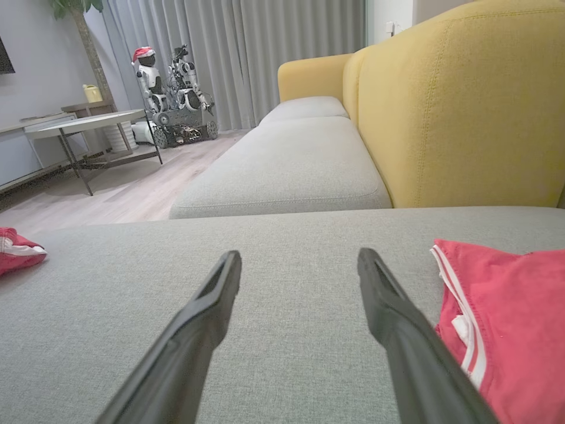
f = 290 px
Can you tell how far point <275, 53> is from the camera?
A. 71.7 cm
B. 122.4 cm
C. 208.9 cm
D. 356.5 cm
D.
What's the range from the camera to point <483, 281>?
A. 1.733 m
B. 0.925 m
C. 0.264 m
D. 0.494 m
C.
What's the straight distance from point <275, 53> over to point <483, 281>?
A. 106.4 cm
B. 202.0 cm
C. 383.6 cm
C.
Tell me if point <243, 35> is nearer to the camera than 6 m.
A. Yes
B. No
A.
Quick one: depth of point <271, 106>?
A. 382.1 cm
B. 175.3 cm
A.
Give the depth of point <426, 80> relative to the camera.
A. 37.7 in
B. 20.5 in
B.
